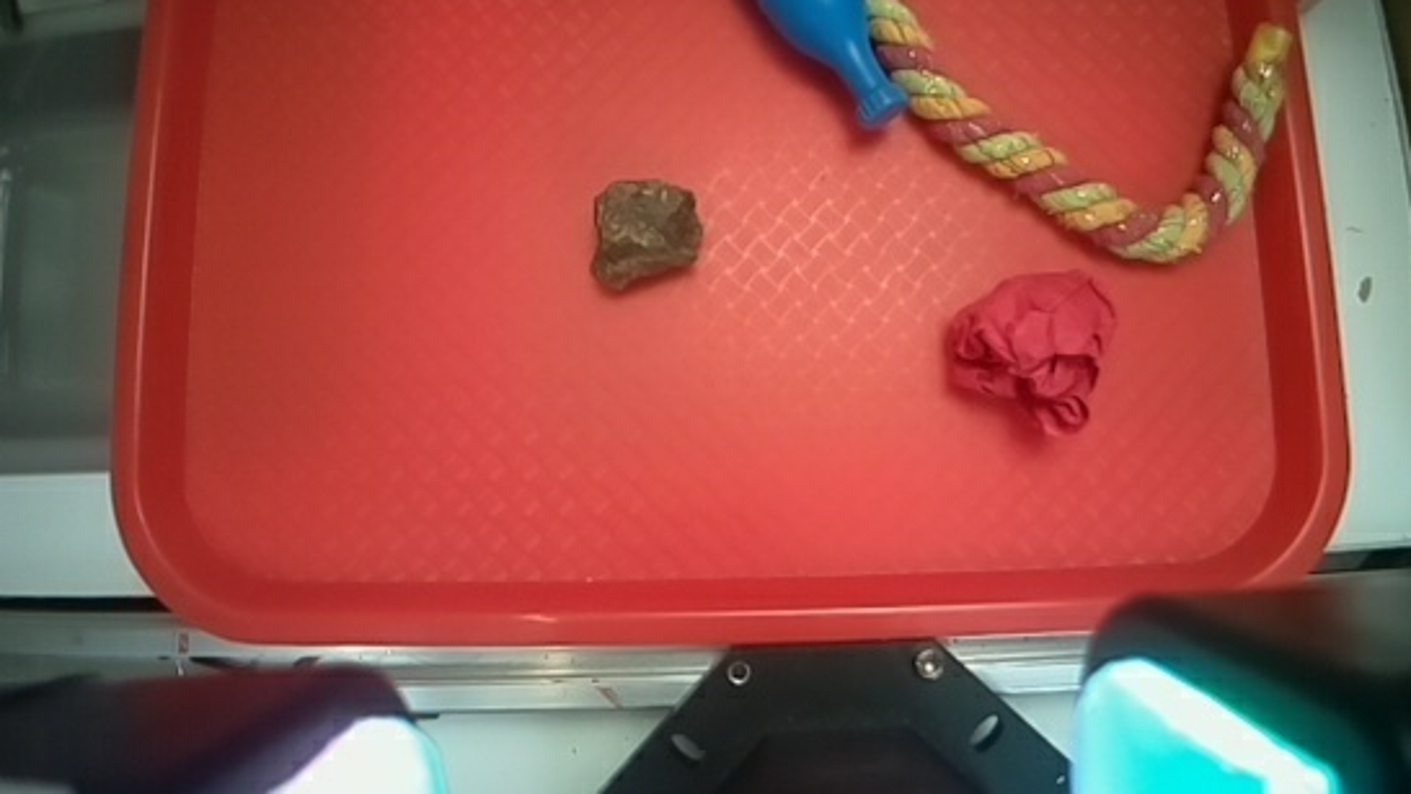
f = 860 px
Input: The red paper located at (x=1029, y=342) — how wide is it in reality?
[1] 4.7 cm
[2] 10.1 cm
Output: [1]
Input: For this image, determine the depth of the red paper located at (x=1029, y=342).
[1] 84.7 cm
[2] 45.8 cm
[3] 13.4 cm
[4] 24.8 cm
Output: [4]
